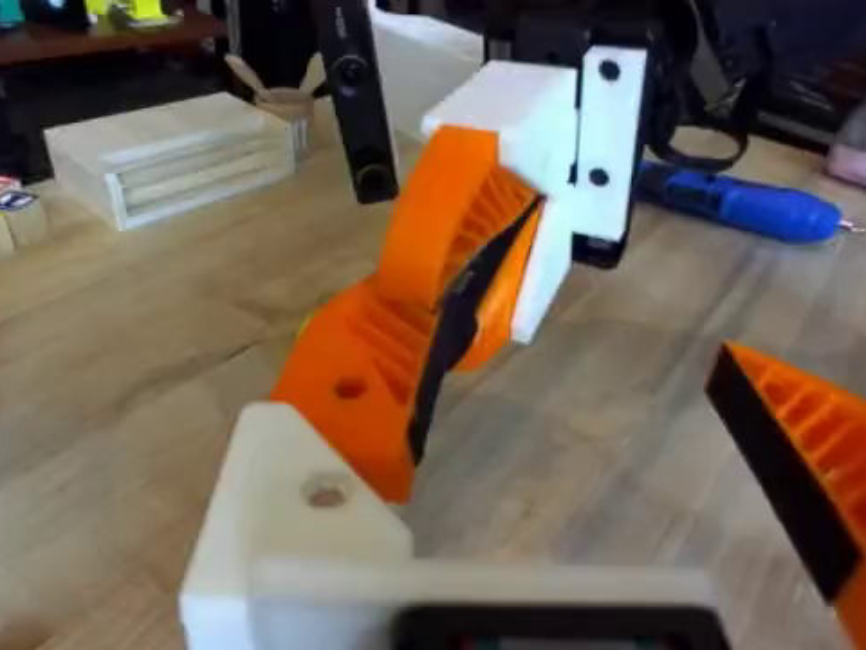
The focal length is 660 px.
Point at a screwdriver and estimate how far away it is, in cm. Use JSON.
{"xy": [778, 213], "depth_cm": 60.7}
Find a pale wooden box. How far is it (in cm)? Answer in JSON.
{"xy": [156, 161], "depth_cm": 57.0}
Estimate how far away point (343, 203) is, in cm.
62.1
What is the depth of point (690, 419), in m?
0.422
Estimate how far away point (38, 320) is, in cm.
45.2
